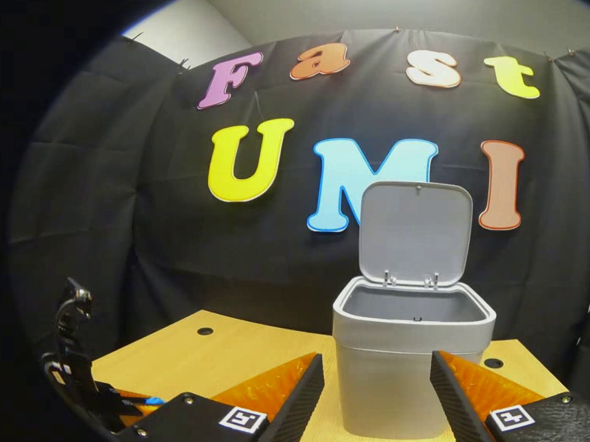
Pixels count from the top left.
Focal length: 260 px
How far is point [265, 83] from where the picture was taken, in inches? About 31.1 in from the camera.
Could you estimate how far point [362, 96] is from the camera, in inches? It's roughly 26.5 in from the lens.
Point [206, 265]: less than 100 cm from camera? yes
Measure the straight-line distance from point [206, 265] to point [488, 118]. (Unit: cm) ~106.9 cm
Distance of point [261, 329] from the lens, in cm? Estimated at 73.6 cm.
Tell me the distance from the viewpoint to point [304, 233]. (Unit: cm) Roughly 71.0 cm.
